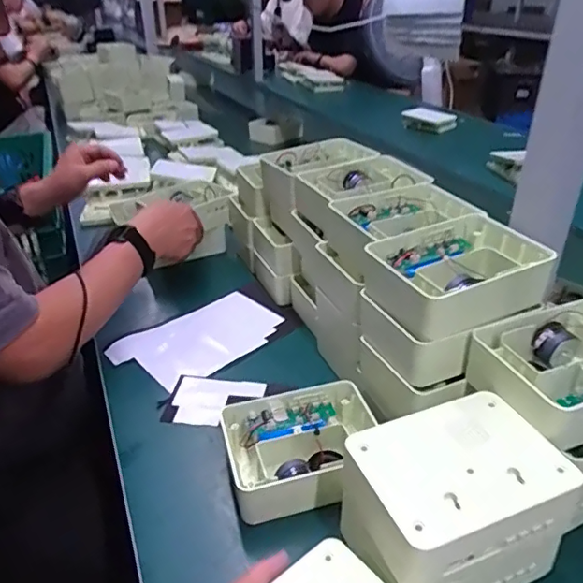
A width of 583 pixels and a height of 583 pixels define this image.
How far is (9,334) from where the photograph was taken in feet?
1.746

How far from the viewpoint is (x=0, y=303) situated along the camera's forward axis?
0.531 metres

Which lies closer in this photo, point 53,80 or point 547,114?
point 547,114

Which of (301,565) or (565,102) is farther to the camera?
(565,102)

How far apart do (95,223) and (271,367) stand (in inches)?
21.86

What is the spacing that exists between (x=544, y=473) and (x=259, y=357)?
37.1 centimetres

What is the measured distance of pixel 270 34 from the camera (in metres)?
2.478

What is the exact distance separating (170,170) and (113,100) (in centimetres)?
69.8

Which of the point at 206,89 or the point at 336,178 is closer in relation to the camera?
the point at 336,178

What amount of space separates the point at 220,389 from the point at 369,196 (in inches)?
11.06

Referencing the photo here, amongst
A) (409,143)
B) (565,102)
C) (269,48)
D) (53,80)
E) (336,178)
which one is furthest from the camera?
(269,48)

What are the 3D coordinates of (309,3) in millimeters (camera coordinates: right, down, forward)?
(79, -1292, 2385)

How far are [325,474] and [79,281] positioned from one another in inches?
14.17

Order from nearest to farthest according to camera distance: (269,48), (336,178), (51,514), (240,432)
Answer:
(240,432) → (336,178) → (51,514) → (269,48)

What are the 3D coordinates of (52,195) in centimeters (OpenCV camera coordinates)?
(-38.6, -15.6, 84.9)

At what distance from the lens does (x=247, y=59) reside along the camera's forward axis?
7.724 ft

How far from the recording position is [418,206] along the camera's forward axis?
610 millimetres

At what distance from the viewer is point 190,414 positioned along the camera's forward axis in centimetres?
58.0

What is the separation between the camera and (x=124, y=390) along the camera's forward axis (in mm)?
617

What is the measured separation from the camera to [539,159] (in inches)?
18.86

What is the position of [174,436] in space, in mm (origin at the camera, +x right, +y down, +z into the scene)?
(-124, 153, 556)

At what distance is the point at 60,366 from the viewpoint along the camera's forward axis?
1.965 feet

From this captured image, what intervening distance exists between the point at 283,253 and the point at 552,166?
34.7cm
